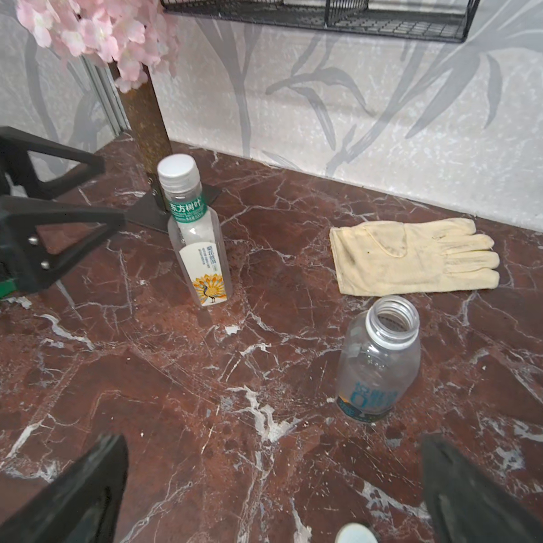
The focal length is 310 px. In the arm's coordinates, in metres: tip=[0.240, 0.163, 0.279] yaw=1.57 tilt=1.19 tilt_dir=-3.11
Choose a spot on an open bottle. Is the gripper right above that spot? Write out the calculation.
Open bottle: at (379, 367)
Spot straight below the gripper: (294, 529)
Gap right in the image ≈ 0.080 m
Gap up in the image ≈ 0.094 m
Image right, in the arm's axes = (cos(yaw), sin(yaw)) = (cos(1.57), sin(1.57)) = (0.001, 1.000)
Image up, in the arm's axes = (-sin(yaw), cos(yaw)) = (-1.000, 0.001)
Move = gap right · image right + gap up · image up = 0.080 · (0.001, 1.000) + 0.094 · (-1.000, 0.001) = (-0.094, 0.080) m
New position = tip + move = (0.240, 0.163) + (-0.094, 0.080) = (0.146, 0.243) m
Length of the move = √((-0.094)² + 0.080²) = 0.123 m
Lined up (within 0.02 m)? 0.123 ≥ 0.02, so no
